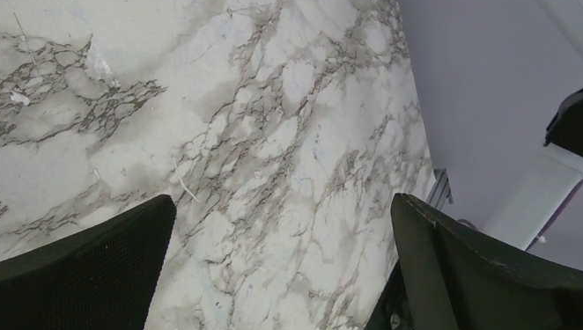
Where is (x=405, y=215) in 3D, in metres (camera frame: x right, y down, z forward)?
(0.039, 0.017, 0.131)

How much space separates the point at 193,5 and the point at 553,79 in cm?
64.0

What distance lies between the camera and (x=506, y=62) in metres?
0.67

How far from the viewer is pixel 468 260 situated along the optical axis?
0.09 metres

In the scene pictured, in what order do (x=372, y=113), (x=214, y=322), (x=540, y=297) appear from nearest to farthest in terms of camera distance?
(x=540, y=297) < (x=214, y=322) < (x=372, y=113)

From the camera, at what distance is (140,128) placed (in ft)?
0.85

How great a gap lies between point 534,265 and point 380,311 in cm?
51.0

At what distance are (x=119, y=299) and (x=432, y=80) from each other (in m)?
0.76

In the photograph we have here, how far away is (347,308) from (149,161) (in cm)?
32.2

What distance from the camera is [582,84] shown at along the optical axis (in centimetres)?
62.8

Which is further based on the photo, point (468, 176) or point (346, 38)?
point (468, 176)

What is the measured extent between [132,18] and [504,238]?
498 millimetres

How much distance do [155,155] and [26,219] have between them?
3.38 inches

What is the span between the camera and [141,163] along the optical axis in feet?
0.84

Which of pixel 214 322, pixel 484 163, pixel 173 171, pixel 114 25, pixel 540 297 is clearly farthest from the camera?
pixel 484 163

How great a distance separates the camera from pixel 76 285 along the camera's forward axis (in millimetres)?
85

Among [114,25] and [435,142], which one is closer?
[114,25]

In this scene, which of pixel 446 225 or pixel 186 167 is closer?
pixel 446 225

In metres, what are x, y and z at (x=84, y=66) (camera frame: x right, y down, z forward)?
(-0.124, -0.059, 0.230)

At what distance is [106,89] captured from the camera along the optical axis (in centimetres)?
24.0

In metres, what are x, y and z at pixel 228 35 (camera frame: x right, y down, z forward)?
(-0.055, -0.112, 0.330)

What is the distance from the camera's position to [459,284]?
0.09 metres

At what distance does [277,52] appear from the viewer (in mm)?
385
